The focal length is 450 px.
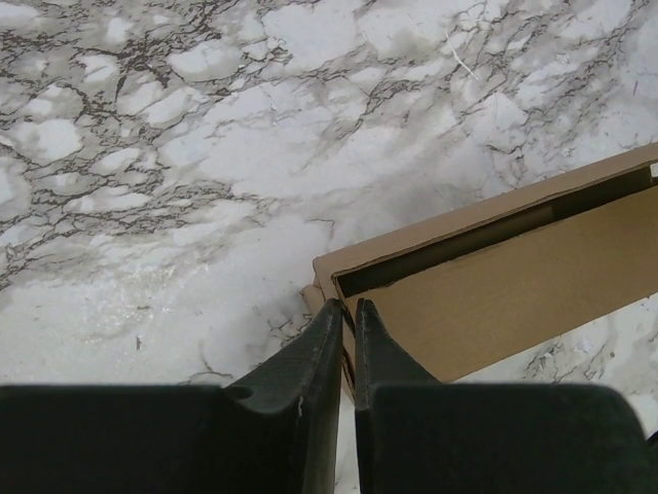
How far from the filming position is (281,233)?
26.6cm

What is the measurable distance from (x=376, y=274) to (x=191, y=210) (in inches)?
5.06

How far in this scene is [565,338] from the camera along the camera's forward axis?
0.294m

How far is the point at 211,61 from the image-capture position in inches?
10.44

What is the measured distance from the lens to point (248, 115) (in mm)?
267

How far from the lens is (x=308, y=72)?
10.79 inches

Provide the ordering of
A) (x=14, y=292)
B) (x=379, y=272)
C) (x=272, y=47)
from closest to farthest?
(x=379, y=272)
(x=14, y=292)
(x=272, y=47)

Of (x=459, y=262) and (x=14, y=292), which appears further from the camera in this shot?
(x=14, y=292)

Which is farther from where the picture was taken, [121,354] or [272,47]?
[272,47]

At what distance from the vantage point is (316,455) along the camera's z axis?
0.238ft

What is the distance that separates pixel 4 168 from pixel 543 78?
33.2 cm

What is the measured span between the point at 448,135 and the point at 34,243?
24.6 centimetres

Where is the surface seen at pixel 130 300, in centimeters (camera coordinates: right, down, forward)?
(-10.7, 2.9, 25.2)

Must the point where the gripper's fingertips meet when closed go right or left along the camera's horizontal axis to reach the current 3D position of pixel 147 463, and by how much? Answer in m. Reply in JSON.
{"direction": "left", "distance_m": 0.020}

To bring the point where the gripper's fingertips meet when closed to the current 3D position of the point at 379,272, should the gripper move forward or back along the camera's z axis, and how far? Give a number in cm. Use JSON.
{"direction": "forward", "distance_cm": 3.1}

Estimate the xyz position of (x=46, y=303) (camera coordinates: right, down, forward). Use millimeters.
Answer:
(-146, 29, 245)

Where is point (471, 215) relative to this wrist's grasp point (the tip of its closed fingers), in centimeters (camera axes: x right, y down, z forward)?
(4.9, -3.3, 2.4)

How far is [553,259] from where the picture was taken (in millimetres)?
186

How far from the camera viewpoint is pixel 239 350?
25.9cm

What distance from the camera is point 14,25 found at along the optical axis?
250 mm

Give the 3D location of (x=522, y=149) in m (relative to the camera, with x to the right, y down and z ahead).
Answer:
(0.134, -0.067, 0.295)

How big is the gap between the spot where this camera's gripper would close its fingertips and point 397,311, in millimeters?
36

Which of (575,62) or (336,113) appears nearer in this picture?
(336,113)

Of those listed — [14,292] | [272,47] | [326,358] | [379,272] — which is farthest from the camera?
[272,47]

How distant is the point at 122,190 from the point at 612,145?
0.327m

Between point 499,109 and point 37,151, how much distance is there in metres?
0.276

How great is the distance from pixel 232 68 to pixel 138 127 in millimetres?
63
